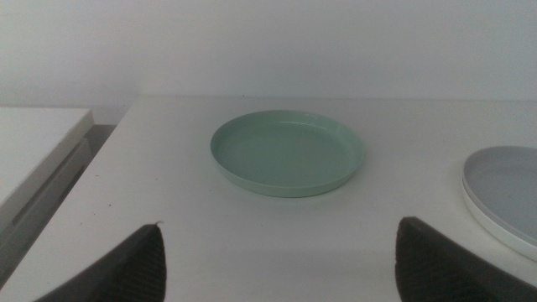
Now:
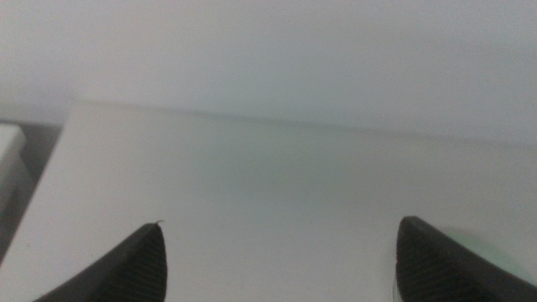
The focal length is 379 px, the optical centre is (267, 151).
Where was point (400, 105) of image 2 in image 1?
[439, 61]
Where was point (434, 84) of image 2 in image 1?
[467, 33]
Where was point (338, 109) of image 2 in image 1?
[378, 73]
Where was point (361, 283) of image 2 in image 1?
[430, 189]
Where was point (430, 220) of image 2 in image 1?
[495, 147]
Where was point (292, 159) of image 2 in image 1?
[340, 115]
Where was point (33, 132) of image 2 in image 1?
[100, 128]
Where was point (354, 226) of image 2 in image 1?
[413, 153]
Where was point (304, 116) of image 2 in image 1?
[346, 84]
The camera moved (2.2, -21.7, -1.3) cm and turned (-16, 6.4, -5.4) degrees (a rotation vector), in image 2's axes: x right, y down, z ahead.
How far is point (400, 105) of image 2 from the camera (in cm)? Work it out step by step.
In image 1: (439, 61)
Lens distortion: small
Without the rotation = (439, 61) rotated by (16, -6.4, 5.4) degrees = (418, -38)
Parallax in y = -38 − 105 = -143 px
Pixels from centre = -38 − 151 = -189 px
Depth = (focal length × move down − pixels from centre × move ahead) ÷ parallax = (379 × (-21.7) − (-189) × (-1.3)) ÷ (-143) = (-8224.3 − 245.7) ÷ (-143) = -8470 ÷ (-143) = 59.2 cm
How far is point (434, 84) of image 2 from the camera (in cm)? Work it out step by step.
In image 1: (467, 33)
Lens distortion: small
Without the rotation = (467, 33) rotated by (16, -6.4, 5.4) degrees = (453, -66)
Parallax in y = -66 − 84 = -150 px
Pixels from centre = -66 − 151 = -217 px
Depth = (focal length × move down − pixels from centre × move ahead) ÷ parallax = (379 × (-21.7) − (-217) × (-1.3)) ÷ (-150) = (-8224.3 − 282.1) ÷ (-150) = -8506.4 ÷ (-150) = 56.7 cm
